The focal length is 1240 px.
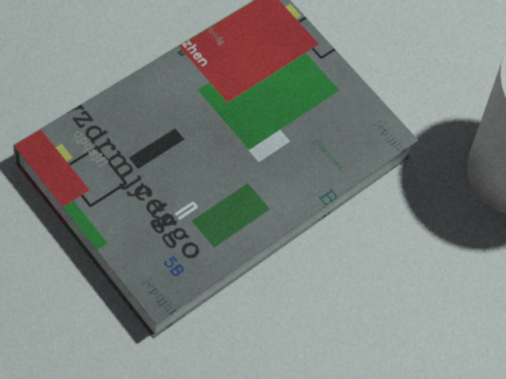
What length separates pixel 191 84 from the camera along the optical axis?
2.459 ft

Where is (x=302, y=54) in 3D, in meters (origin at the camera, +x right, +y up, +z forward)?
(0.031, 0.084, 0.770)

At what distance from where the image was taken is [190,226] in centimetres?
70.8

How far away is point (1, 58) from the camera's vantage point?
767 mm

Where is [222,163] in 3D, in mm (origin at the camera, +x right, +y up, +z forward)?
(-18, 16, 729)

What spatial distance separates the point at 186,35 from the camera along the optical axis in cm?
79.3

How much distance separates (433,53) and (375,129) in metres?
0.09

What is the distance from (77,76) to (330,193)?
176mm

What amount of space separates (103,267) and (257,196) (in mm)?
98

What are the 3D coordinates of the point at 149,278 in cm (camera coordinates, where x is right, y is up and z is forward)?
(-5.8, -5.0, 69.1)

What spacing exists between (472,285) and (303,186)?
118 millimetres

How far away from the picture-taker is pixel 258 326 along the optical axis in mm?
712

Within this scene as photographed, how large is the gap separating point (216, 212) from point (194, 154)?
40 millimetres

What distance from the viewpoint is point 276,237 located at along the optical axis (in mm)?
712

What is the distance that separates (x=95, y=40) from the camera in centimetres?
78.2

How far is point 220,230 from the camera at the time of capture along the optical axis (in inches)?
27.94

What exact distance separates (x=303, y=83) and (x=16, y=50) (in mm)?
181

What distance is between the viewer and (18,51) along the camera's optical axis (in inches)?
30.36
